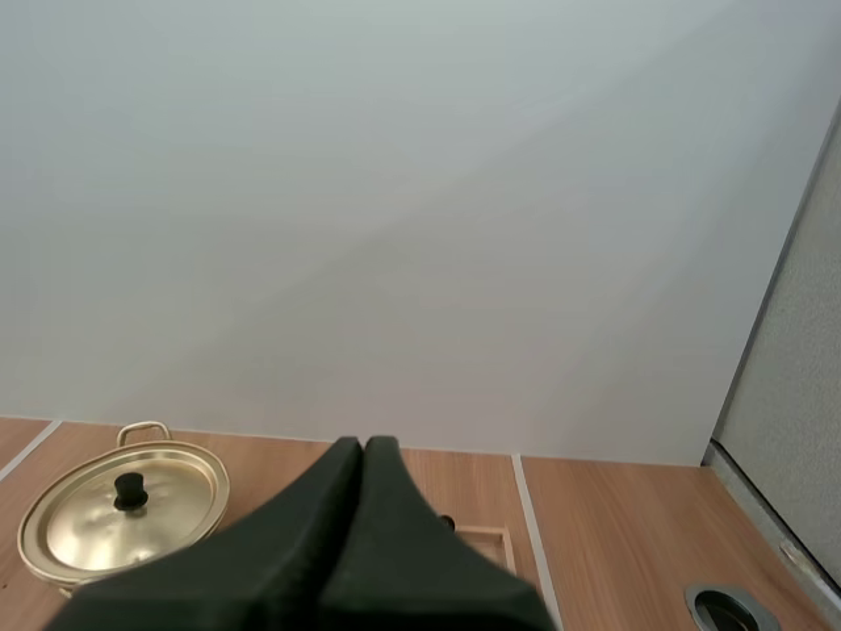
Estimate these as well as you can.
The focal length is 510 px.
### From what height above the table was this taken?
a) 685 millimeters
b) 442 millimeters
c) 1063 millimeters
b

